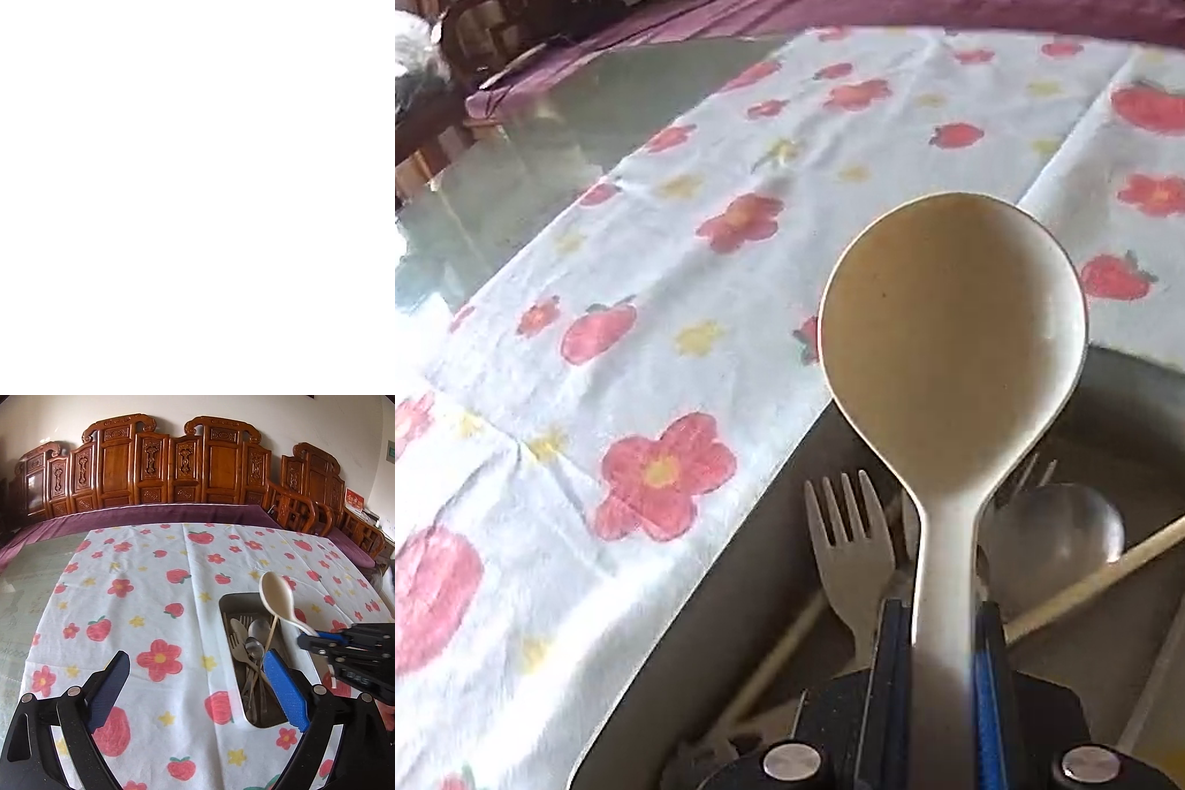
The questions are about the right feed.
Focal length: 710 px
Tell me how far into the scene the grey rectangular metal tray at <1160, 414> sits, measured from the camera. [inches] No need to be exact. 8 inches
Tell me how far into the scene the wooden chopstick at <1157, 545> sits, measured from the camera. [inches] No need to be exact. 7 inches
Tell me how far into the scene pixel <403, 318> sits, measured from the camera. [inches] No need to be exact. 20 inches
